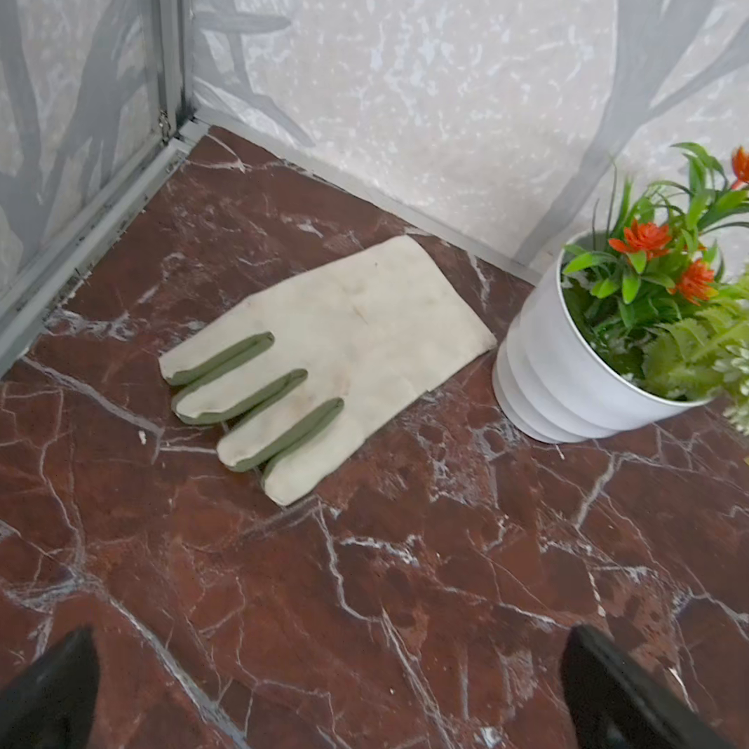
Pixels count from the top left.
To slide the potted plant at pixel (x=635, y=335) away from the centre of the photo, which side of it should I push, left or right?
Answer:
Left
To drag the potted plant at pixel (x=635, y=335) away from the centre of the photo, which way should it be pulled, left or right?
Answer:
Right
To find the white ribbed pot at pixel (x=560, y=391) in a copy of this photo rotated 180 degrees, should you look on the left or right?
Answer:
Left
